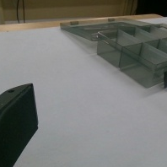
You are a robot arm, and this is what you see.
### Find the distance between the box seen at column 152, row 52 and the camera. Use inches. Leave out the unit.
11.3

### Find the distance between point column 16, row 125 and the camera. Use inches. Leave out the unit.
3.0

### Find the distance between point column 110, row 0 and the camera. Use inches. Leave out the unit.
70.7

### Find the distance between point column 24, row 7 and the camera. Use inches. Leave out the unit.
58.9

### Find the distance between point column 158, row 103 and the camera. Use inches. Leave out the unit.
9.2

